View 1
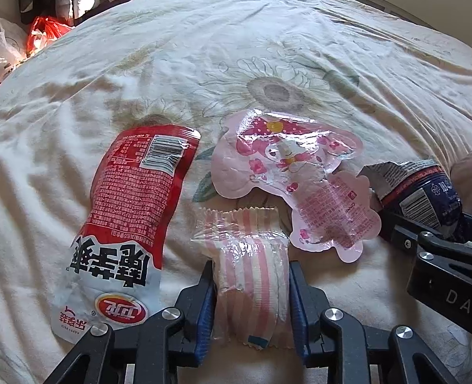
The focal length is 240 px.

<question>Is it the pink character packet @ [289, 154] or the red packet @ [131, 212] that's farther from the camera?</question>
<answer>the pink character packet</answer>
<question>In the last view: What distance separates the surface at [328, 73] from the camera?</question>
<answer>231 mm</answer>
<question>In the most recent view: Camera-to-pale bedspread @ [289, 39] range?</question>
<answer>283 mm</answer>
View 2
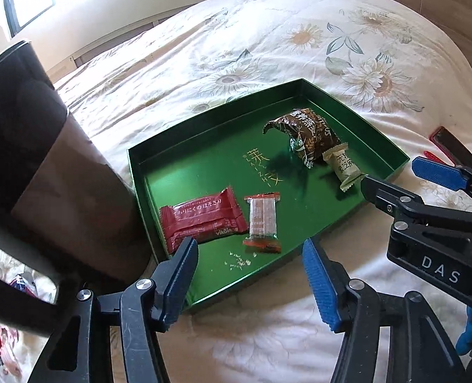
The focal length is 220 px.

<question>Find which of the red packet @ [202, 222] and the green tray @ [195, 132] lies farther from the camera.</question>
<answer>the green tray</answer>
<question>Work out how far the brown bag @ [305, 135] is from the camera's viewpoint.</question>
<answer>219 mm</answer>
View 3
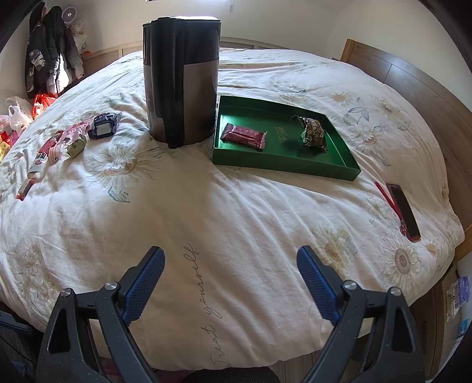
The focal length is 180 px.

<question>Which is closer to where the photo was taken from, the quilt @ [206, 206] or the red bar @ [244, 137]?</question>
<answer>the quilt</answer>
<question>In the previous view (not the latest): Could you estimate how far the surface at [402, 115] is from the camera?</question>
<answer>259 mm</answer>
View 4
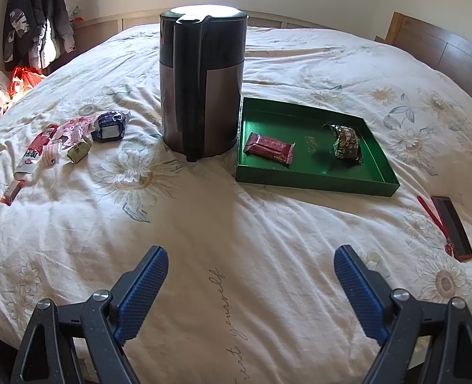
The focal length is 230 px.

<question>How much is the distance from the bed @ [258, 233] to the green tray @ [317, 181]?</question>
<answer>144 mm</answer>
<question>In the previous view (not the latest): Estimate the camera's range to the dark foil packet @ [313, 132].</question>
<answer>339 mm</answer>
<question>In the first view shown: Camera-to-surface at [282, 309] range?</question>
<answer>87 mm</answer>
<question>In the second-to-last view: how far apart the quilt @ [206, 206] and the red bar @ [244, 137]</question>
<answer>181 mm</answer>
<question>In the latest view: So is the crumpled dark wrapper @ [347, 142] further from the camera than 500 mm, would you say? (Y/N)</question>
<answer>N</answer>
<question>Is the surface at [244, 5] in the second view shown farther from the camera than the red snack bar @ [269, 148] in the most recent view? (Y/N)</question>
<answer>Y</answer>
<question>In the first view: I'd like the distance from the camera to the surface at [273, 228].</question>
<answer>115 mm</answer>
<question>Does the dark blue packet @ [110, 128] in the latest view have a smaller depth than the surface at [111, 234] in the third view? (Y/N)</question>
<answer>N</answer>
